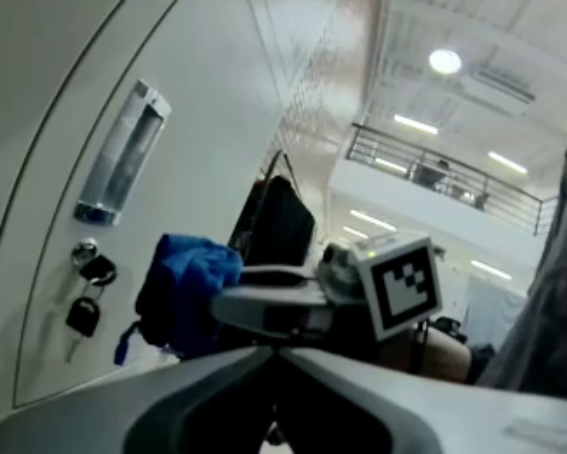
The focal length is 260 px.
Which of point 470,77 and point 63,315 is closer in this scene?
point 63,315

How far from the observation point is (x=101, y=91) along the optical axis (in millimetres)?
131

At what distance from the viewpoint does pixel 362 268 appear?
17.8cm

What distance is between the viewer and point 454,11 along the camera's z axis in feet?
9.565

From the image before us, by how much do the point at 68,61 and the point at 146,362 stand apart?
1.132 feet

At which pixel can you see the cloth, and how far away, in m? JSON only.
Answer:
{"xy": [183, 289], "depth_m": 0.175}

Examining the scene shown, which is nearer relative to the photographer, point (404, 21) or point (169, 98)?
point (169, 98)

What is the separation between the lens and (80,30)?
100mm

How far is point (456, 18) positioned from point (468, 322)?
4530 millimetres

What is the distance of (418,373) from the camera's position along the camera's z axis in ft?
0.686

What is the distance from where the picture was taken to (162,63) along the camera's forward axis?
0.166 meters

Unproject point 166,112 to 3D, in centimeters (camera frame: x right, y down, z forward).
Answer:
(-9.5, -9.5, 19.2)

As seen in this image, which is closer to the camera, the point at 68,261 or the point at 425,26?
the point at 68,261

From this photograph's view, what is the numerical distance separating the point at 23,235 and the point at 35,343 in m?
0.090

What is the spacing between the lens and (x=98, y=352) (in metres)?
0.209

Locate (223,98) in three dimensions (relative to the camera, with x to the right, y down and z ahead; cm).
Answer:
(-6.2, -13.7, 25.7)

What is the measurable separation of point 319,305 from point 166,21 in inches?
9.35

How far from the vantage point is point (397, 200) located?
167.97 inches
